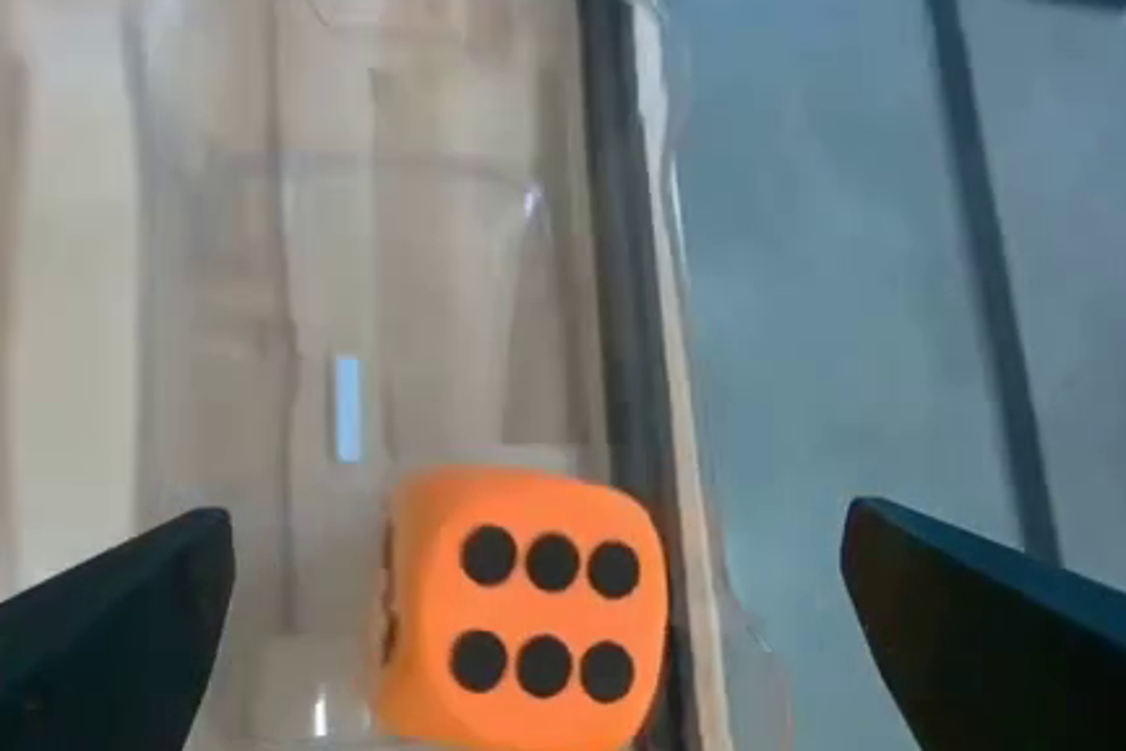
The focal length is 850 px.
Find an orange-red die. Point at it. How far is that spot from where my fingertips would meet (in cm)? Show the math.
Where the fingertips would meet: pixel (560, 550), depth ≈ 10.9 cm
Orange-red die: pixel (514, 632), depth ≈ 23.7 cm
Forward = object depth - fingertip depth = 23.7 - 10.9 = 12.8 cm
Right of the fingertips ≈ 0.0 cm
Down from the fingertips ≈ 4.5 cm
Total distance = sqrt(forward^2 + right^2 + down^2) = sqrt(12.8^2 + 0.0^2 + 4.5^2) = 13.6 cm
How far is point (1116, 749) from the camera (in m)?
0.070
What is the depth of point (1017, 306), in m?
1.537
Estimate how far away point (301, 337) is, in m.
0.327
